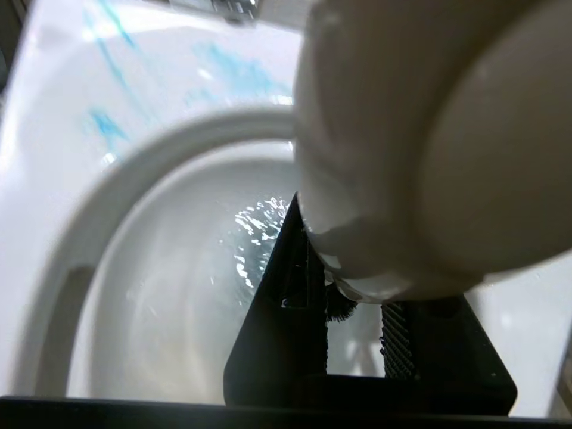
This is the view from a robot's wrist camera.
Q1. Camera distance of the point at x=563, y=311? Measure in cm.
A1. 23.4 centimeters

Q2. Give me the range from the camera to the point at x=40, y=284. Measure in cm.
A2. 24.0 centimeters

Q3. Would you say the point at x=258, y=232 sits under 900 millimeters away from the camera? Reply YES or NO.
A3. YES

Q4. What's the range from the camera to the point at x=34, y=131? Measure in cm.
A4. 24.7 centimeters

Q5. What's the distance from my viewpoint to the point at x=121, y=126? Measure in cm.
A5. 24.6 centimeters

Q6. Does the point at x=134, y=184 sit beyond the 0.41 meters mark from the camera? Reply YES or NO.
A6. NO

